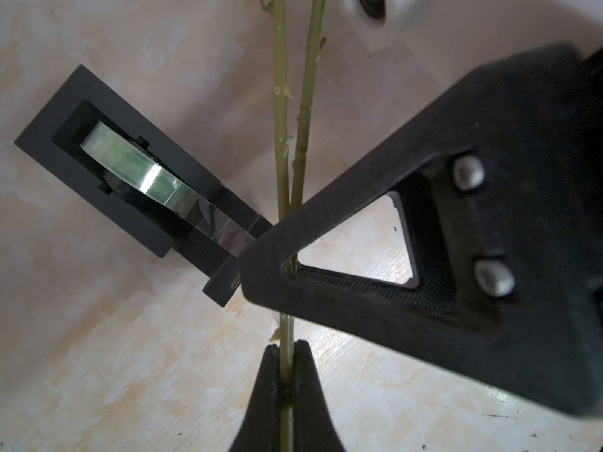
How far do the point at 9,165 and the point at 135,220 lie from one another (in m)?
0.114

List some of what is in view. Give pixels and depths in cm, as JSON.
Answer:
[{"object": "tape", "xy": [129, 164], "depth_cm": 9.7}]

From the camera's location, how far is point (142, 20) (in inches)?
6.01

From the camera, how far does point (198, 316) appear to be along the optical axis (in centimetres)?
16.7

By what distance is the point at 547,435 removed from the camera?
0.230m

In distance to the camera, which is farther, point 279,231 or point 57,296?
point 57,296

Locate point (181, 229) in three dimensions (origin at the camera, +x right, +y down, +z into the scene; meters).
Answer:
(-0.061, 0.001, 0.123)

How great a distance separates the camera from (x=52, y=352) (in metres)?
0.148

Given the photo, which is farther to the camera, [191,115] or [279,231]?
[191,115]

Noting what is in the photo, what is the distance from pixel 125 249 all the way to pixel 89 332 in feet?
0.177

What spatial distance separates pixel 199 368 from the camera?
6.61 inches

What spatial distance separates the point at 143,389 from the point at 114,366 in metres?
0.023

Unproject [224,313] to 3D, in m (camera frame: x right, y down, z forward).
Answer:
(-0.054, 0.056, 0.170)

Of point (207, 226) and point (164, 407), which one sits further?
point (164, 407)

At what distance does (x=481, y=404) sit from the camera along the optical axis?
0.216m

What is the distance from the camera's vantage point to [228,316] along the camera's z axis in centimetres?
17.1

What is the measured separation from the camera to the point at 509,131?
4.8 centimetres

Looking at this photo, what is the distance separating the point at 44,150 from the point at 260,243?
109 millimetres
